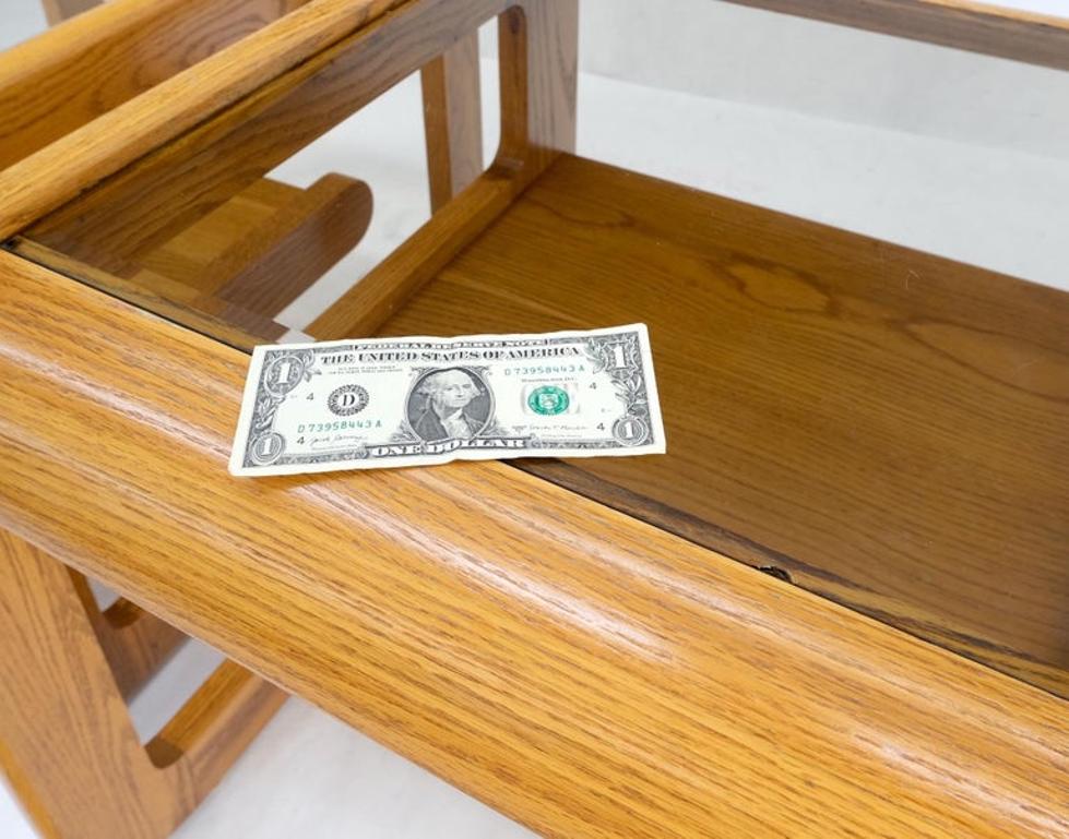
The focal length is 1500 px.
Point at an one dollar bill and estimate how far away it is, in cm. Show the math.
Pixel: (447, 403)
Edge pixels: (240, 416), (656, 390)
Span in pixels = √((656 − 240)² + (416 − 390)²) = 417 px
Physical span ≈ 15.4 cm
Depth = focal length × physical span ÷ span in pixels = 1500 × 15.4 ÷ 417 = 55.4 cm
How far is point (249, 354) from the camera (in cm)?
56.1
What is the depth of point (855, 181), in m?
0.788
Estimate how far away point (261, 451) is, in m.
0.527
